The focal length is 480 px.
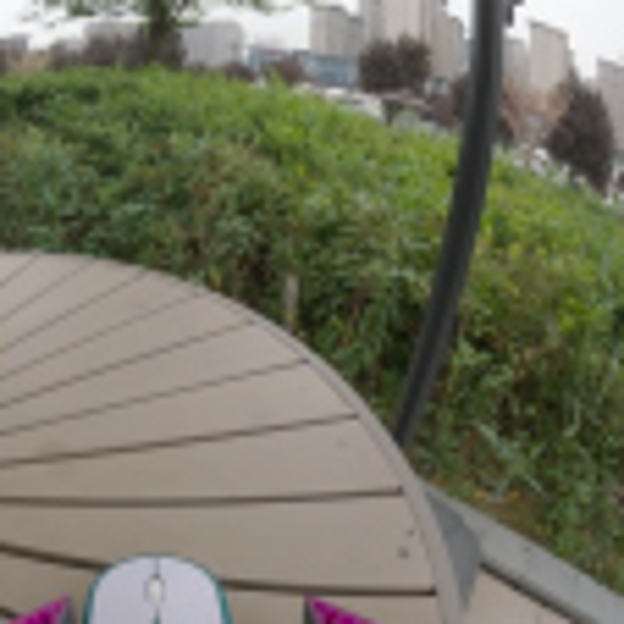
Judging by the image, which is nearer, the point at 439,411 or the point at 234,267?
the point at 439,411

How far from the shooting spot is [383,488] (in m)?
0.27

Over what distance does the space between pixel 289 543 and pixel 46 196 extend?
2.33 metres

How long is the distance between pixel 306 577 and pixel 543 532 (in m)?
1.37

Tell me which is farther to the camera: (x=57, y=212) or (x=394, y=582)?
(x=57, y=212)

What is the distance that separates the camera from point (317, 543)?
22.5 cm

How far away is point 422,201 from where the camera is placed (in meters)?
1.48

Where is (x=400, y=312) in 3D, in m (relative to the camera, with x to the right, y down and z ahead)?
(0.265, -0.009, 1.434)

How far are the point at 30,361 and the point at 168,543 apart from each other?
19.5 centimetres

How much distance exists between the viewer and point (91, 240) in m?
2.12

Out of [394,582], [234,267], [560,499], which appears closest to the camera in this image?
[394,582]

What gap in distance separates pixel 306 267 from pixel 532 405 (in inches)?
33.68

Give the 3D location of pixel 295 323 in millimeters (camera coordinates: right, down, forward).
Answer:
(-55, 36, 1663)

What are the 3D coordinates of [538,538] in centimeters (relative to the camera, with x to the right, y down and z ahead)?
(73.8, 62.0, 124.7)

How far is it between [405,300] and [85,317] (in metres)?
1.13

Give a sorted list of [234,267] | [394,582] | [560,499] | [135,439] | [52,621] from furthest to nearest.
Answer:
[234,267] > [560,499] > [135,439] > [394,582] > [52,621]

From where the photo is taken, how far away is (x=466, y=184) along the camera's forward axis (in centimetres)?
65.0

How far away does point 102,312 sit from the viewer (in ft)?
1.31

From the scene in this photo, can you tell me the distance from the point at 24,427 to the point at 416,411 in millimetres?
692

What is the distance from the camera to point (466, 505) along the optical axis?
4.356 ft

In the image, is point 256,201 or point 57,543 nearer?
point 57,543

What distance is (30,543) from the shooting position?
18.1 cm

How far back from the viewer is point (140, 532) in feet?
0.68
